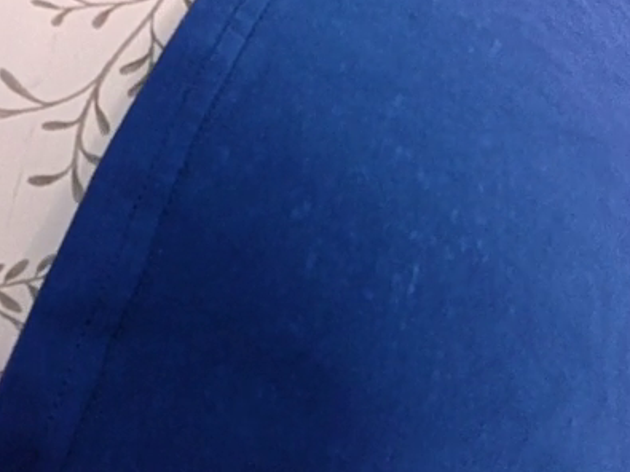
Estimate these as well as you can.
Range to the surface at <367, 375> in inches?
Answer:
4.9 inches.
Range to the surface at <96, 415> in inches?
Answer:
3.8 inches.
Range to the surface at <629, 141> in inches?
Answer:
8.0 inches.
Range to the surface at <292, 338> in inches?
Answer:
4.7 inches.
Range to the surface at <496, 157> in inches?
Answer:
6.3 inches.
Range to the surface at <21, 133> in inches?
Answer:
4.2 inches.
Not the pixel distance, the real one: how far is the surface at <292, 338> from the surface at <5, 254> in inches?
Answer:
2.5 inches.
